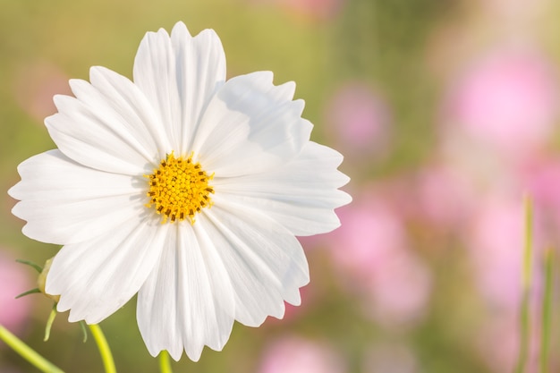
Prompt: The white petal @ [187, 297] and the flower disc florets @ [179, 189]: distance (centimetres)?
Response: roughly 3.2 centimetres

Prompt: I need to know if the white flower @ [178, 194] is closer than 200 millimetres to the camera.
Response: no

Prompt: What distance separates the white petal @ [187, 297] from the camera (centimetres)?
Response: roughly 23.5 centimetres

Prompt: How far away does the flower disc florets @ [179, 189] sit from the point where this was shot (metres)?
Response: roughly 0.258 metres

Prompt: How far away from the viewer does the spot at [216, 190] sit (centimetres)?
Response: roughly 25.5 centimetres

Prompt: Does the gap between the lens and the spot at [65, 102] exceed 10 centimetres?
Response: yes

